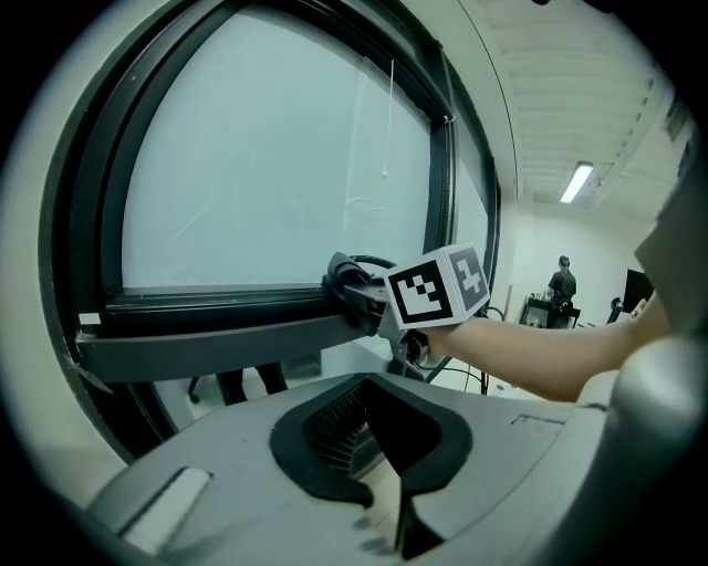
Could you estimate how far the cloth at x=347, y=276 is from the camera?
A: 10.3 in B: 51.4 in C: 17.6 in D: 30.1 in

A

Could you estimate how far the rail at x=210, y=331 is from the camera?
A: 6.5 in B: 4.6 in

A

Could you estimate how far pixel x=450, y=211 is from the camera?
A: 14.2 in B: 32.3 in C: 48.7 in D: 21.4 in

D

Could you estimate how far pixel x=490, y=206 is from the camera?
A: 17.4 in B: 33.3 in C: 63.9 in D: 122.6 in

C

